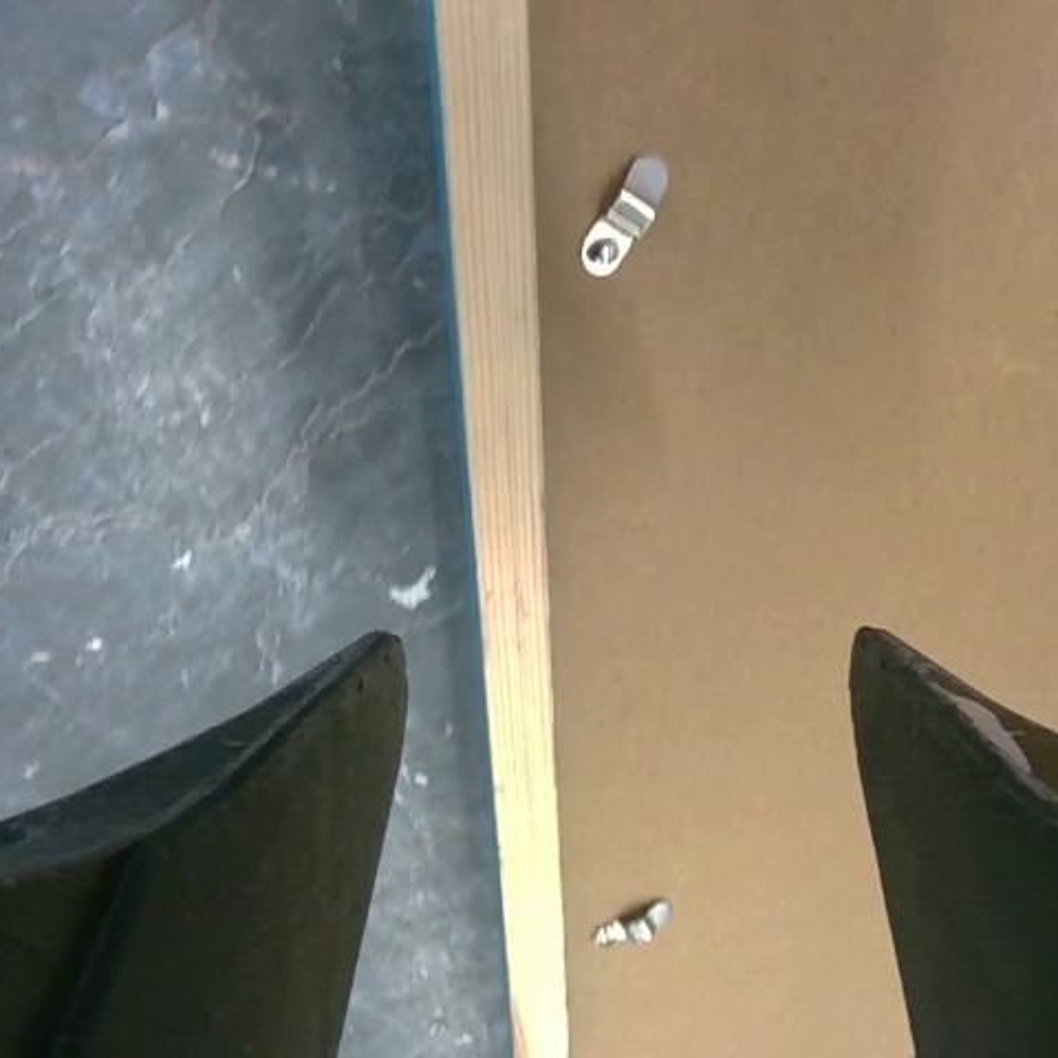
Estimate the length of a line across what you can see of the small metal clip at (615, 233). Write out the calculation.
Real size ~ 2.4 cm
Edges: (589, 273), (662, 162)
Size in the image = sqrt((662 - 589)**2 + (273 - 162)**2) = 133 px
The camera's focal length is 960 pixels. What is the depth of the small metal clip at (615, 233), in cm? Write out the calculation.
Depth = focal length * real size / size in the image = 960 * 2.4 / 133 = 17.3 cm
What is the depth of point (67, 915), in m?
0.061
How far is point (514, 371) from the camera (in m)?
0.180
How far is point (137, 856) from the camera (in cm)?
7.0
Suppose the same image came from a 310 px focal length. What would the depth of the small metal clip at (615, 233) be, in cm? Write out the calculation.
Depth = focal length * real size / size in the image = 310 * 2.4 / 133 = 5.6 cm
